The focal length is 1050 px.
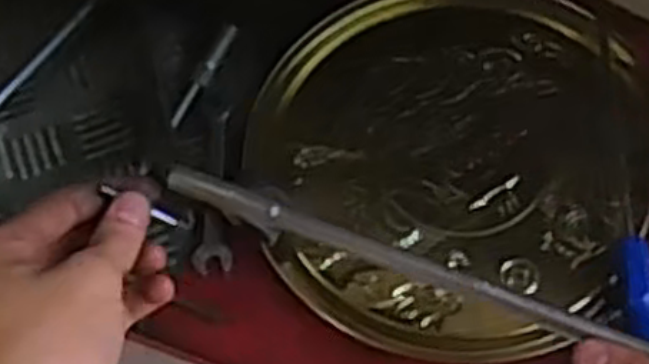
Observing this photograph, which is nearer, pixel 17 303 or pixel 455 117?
pixel 17 303

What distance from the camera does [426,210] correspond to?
2.073 feet

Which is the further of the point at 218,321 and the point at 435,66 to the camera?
the point at 435,66

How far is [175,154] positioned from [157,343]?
0.118m

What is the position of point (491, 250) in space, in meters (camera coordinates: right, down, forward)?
(0.098, 0.040, 0.616)

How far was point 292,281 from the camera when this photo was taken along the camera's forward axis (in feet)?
2.045

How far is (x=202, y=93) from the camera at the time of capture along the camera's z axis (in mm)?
684

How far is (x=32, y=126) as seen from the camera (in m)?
0.691

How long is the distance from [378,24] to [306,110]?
0.274 ft

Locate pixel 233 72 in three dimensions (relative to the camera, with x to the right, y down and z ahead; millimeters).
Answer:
(-59, -72, 691)

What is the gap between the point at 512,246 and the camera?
0.617 metres

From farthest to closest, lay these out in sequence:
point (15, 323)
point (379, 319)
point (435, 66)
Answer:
point (435, 66) → point (379, 319) → point (15, 323)

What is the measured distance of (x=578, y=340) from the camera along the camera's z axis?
1.333 feet

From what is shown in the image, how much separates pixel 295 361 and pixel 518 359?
128 mm

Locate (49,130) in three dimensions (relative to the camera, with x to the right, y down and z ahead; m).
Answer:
(-0.178, -0.033, 0.688)

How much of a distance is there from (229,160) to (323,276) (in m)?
0.097

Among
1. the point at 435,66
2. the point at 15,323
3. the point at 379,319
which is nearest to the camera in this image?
the point at 15,323

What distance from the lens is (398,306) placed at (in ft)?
1.983

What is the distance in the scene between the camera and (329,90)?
68.1 cm

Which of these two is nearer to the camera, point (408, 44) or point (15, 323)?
point (15, 323)

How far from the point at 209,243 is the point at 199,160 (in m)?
0.058

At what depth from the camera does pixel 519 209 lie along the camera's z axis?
62.7 centimetres

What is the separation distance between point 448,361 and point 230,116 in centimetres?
20.9
